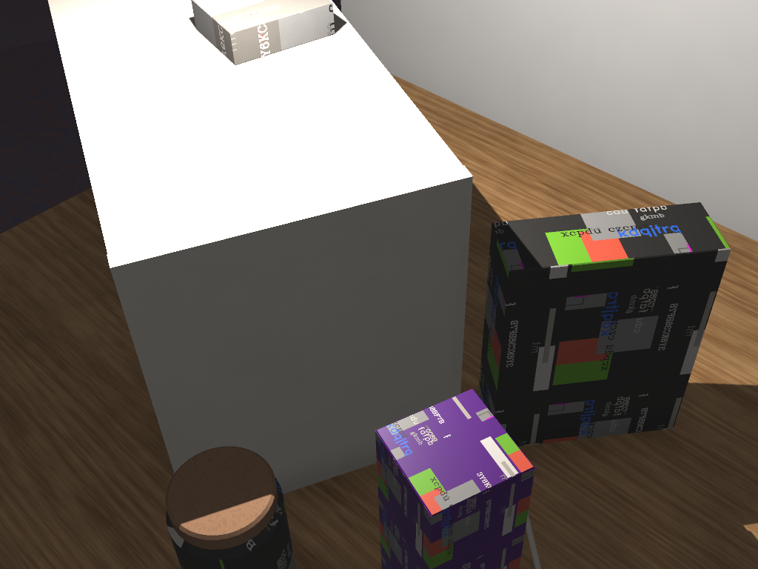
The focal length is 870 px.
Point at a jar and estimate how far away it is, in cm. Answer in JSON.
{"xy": [228, 513], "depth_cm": 54.8}
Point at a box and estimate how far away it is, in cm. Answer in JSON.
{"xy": [261, 25], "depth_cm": 69.1}
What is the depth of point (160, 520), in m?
0.713
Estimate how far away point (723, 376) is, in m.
0.810
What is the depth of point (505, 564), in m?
0.563
